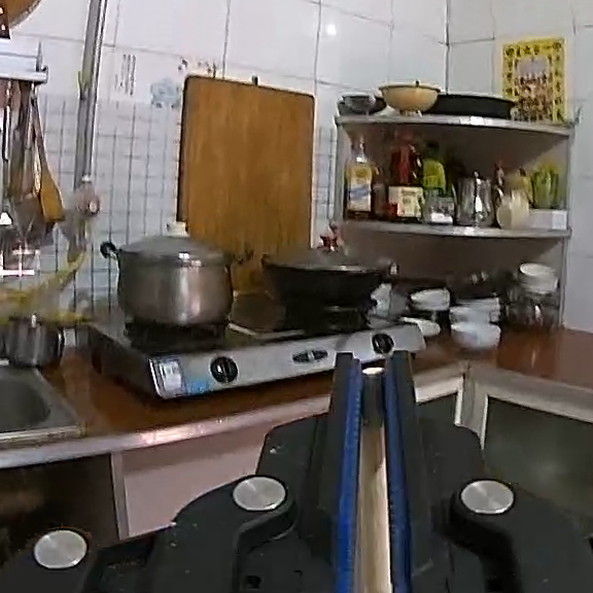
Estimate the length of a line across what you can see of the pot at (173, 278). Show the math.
Actual size ≈ 19.1 cm
Opposite edges: (158, 234), (185, 326)
Apparent size = sqrt((185 - 158)^2 + (326 - 234)^2) = 96 px
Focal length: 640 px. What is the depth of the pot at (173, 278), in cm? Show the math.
Distance = focal length * actual size / apparent size = 640 * 19.1 / 96 = 127.3 cm
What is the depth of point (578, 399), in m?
1.326
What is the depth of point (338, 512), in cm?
7.7
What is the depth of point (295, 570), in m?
0.069
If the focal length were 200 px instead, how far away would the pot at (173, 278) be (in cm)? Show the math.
Distance = focal length * actual size / apparent size = 200 * 19.1 / 96 = 39.8 cm
